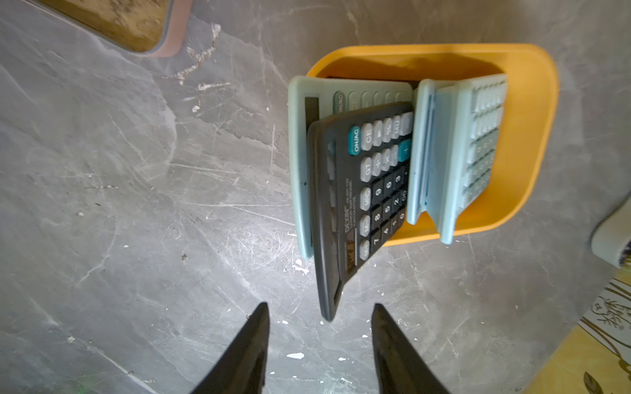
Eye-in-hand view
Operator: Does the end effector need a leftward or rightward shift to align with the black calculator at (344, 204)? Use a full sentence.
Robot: The side of the gripper that the black calculator at (344, 204) is on is the right.
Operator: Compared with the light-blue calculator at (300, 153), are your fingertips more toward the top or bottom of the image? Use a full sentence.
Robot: The fingertips are closer to the bottom edge than the light-blue calculator at (300, 153).
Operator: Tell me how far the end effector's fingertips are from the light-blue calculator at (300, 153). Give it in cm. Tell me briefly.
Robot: Distance from the fingertips to the light-blue calculator at (300, 153): 8.0cm.
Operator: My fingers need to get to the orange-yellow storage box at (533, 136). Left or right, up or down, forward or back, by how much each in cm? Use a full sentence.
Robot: The displacement from the fingertips to the orange-yellow storage box at (533, 136) in the end-effector frame is 21.9cm right, 3.4cm up and 15.9cm forward.
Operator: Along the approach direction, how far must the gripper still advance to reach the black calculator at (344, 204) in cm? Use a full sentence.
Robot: The black calculator at (344, 204) lies ahead of the gripper tips, along the gripper axis, by 6.2cm.
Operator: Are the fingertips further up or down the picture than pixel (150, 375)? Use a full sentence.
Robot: In the picture, the fingertips appear further up.
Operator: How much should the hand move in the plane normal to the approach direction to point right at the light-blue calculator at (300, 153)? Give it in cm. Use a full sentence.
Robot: To center the light-blue calculator at (300, 153) on the tool axis, the gripper moves 1.0cm left and 4.8cm up.
